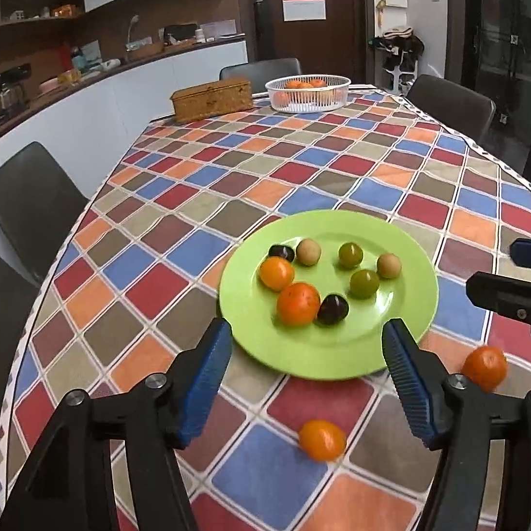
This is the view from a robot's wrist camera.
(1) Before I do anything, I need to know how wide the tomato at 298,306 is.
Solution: 3.8 centimetres
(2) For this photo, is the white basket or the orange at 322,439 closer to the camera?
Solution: The orange
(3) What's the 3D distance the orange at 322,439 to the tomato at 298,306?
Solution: 11.5 centimetres
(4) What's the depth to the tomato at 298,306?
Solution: 25.2 centimetres
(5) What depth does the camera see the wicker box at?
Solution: 80.8 centimetres
